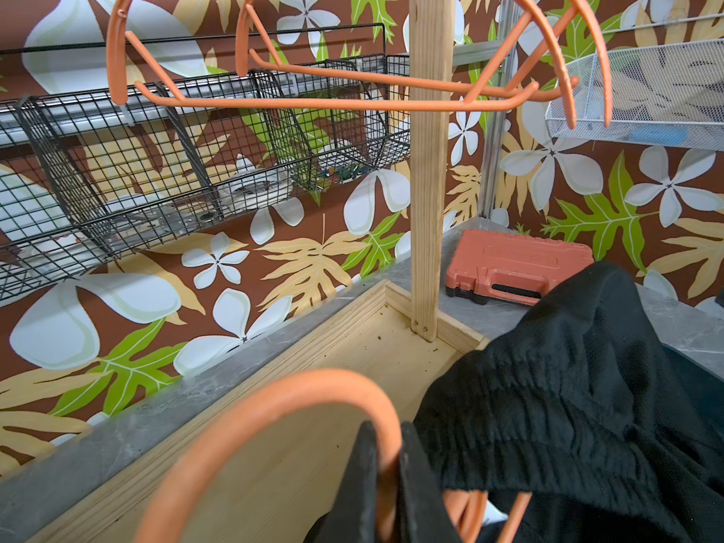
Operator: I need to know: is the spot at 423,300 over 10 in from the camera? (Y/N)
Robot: Y.
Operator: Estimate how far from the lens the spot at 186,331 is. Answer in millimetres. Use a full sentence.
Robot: The spot at 186,331 is at a depth of 551 mm.
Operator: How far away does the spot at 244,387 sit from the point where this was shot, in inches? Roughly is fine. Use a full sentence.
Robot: In this image, the depth of the spot at 244,387 is roughly 18 in.
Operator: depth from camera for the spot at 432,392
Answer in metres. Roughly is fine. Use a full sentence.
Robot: The spot at 432,392 appears at a camera distance of 0.14 m.
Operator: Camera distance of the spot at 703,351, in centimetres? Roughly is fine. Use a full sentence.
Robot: The spot at 703,351 has a depth from the camera of 45 cm.
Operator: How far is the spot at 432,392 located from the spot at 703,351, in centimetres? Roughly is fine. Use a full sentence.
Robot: In the real scene, the spot at 432,392 and the spot at 703,351 are separated by 62 cm, point to point.
